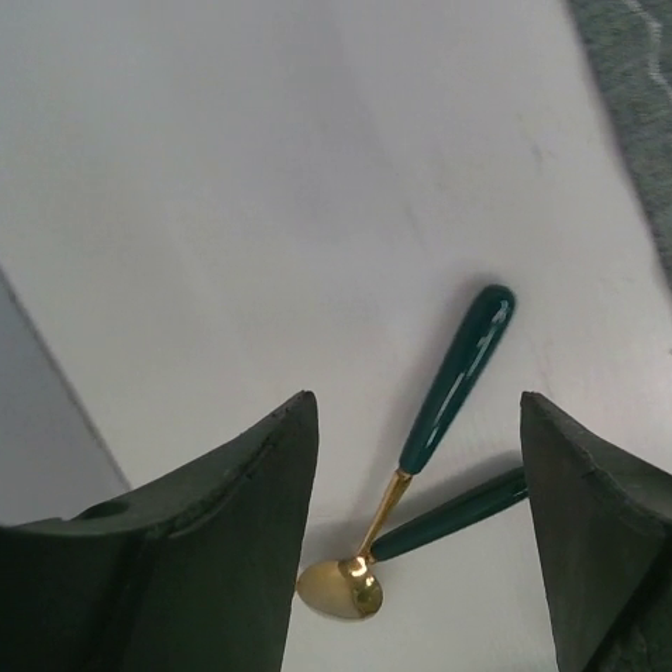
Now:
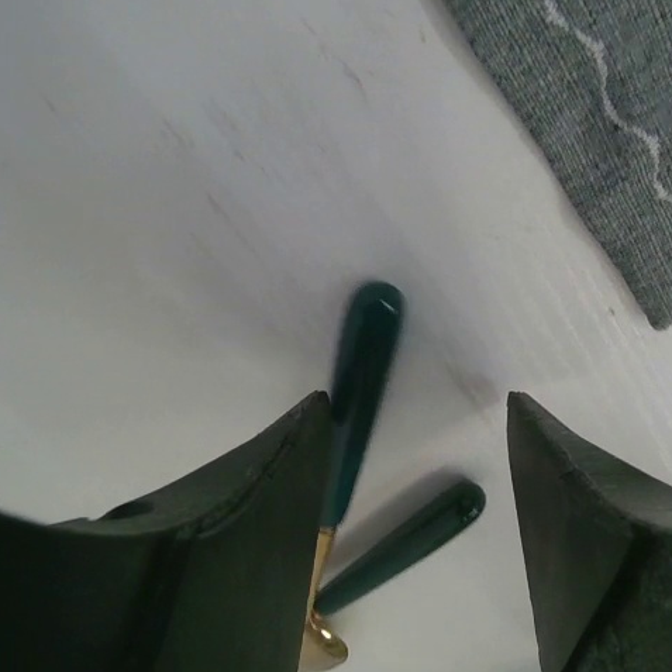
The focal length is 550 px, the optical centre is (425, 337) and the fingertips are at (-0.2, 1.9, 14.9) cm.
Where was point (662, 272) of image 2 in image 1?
out of view
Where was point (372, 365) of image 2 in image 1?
[481, 348]
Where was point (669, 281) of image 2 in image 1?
out of view
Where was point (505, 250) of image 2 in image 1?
[606, 289]
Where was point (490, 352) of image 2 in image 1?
[575, 364]
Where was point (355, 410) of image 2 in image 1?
[458, 383]
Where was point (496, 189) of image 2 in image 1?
[612, 246]
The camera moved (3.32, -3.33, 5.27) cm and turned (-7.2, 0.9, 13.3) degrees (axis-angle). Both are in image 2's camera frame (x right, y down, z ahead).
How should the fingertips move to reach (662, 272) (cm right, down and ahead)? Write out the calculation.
In image 1: out of view, so can't triangulate
Depth ≈ 13.4 cm
Right of the camera = (x − centre x) × depth / focal length = (662 − 425) × 13.4 / 550 = 5.8 cm
Down from the camera = (y − centre y) × depth / focal length = (272 − 337) × 13.4 / 550 = -1.6 cm
Offset = (right, down, depth) − fingertips = (5.8, -1.6, 13.4) − (-0.2, 1.9, 14.9) = (6.0, -3.5, -1.5) cm
Between the fingers? no
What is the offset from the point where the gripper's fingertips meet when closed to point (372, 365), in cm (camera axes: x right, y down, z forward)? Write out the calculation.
In image 1: (481, 348)
Lens distortion: small
Without the rotation = (481, 348) rotated by (7.2, -0.9, -13.3) degrees = (466, 267)
Shift in y = 267 − 365 = -98 px
Pixels from centre = 267 − 337 = -70 px
Depth = (focal length × move down − pixels from centre × move ahead) / shift = (550 × (-3.33) − (-70) × 5.27) / (-98) = (-1831.5 − (-368.9)) / (-98) = -1462.6 / (-98) = 14.9 cm
Right of the camera = (x − centre x) × depth / focal length = (372 − 425) × 14.9 / 550 = -1.4 cm
Down from the camera = (y − centre y) × depth / focal length = (365 − 337) × 14.9 / 550 = 0.8 cm
Offset = (right, down, depth) − fingertips = (-1.4, 0.8, 14.9) − (-0.2, 1.9, 14.9) = (-1.2, -1.1, 0.0) cm
Between the fingers? maybe
